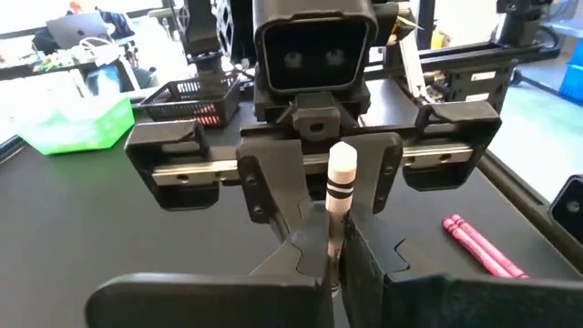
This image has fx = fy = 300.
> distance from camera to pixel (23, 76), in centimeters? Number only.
166.0
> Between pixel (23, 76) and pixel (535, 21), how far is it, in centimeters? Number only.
229.4
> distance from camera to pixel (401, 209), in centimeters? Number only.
29.3
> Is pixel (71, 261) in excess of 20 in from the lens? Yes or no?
no
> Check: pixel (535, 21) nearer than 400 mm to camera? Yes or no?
no
